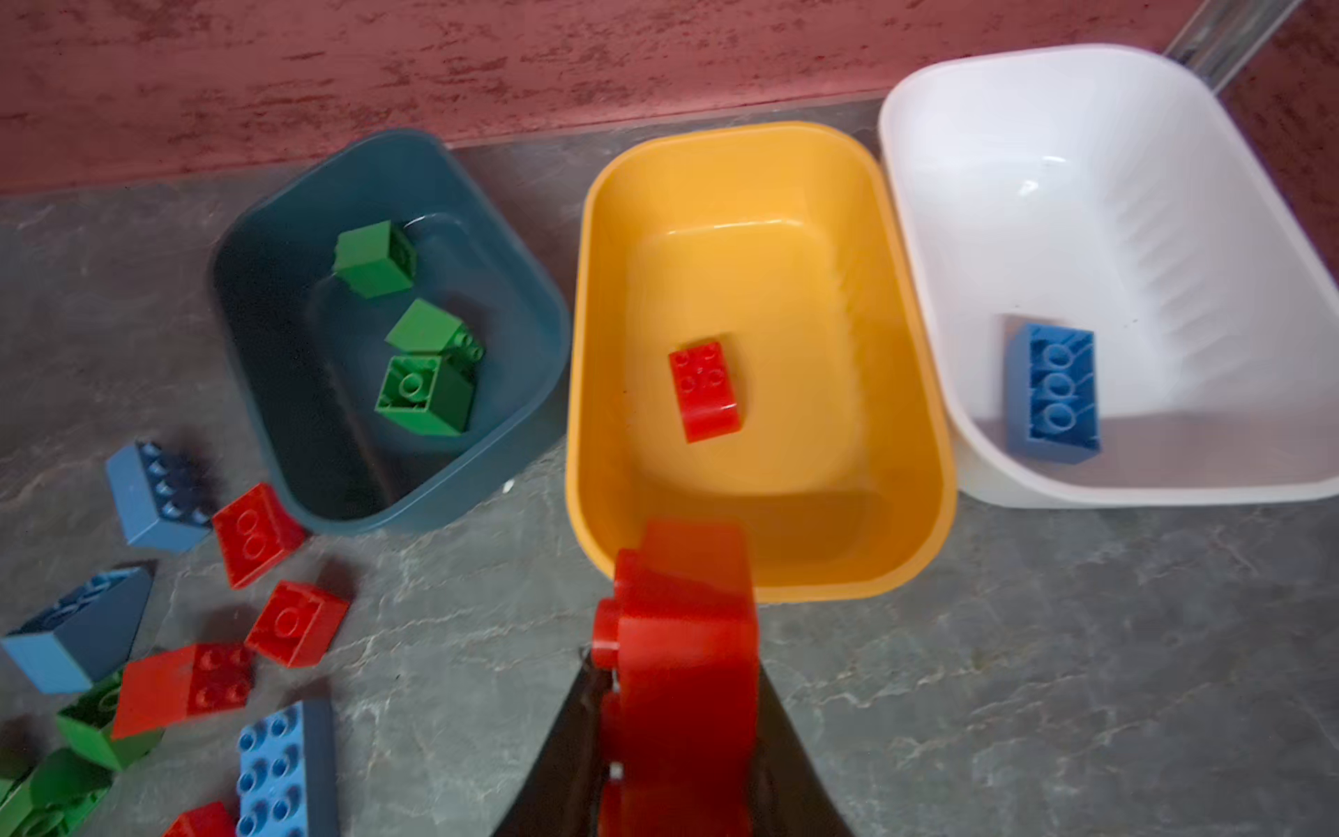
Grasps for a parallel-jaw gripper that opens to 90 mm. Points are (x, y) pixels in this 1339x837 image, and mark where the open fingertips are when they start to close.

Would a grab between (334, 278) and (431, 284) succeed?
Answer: No

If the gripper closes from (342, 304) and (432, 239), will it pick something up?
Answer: Yes

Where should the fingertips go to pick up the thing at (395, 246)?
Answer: [[345, 298], [426, 243]]

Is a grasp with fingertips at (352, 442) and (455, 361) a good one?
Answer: No

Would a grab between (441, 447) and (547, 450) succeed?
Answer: No

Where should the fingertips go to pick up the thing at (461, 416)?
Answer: [[427, 463], [441, 354]]

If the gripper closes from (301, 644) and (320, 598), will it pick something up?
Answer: No

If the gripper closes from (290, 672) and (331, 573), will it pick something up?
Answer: Yes

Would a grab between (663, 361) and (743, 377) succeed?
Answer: Yes

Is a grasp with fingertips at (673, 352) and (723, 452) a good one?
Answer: Yes

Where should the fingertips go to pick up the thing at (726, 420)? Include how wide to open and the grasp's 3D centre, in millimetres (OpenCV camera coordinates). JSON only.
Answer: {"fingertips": [[660, 409], [747, 386]], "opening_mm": 53, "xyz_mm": [25, -5, 279]}

